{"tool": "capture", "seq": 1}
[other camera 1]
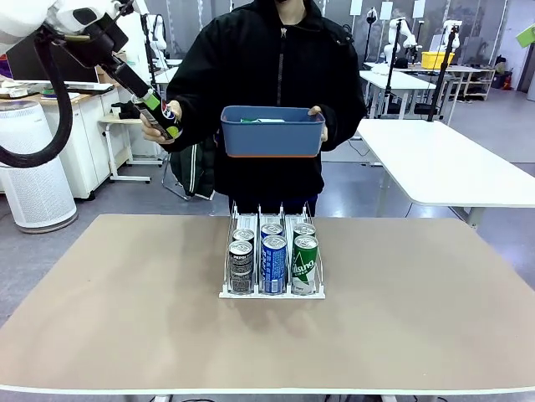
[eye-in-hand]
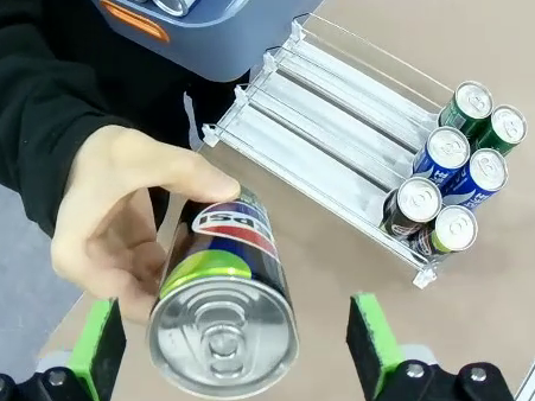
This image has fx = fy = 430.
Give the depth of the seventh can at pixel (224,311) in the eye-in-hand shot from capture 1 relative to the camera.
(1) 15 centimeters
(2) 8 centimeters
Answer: (1)
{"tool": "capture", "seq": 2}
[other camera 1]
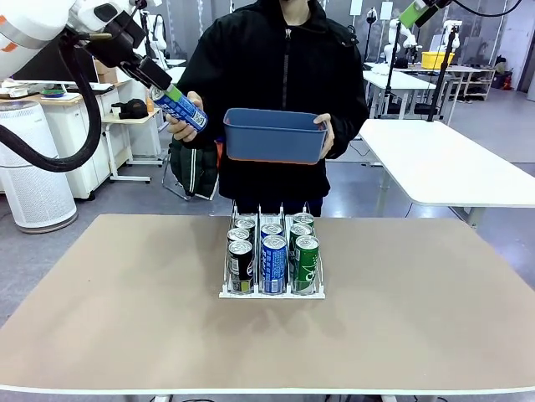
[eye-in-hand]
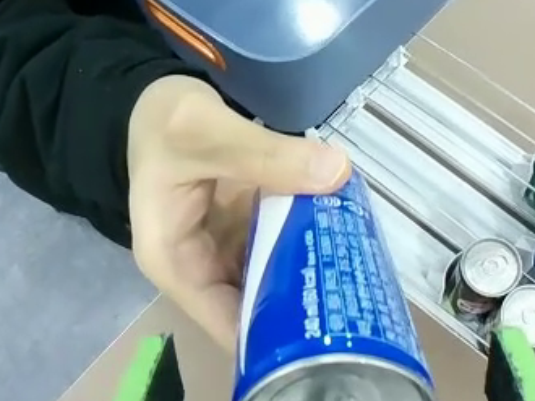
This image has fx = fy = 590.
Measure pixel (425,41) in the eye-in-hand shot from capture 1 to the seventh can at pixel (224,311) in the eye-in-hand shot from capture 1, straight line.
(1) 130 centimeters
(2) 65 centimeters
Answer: (2)
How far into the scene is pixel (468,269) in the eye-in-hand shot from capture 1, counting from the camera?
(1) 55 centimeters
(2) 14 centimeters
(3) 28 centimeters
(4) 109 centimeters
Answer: (1)
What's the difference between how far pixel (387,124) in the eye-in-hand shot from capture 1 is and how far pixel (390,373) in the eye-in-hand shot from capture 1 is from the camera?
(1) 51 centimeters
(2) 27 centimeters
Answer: (1)
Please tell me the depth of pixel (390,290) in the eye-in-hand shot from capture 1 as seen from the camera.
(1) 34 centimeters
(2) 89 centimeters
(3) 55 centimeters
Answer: (3)
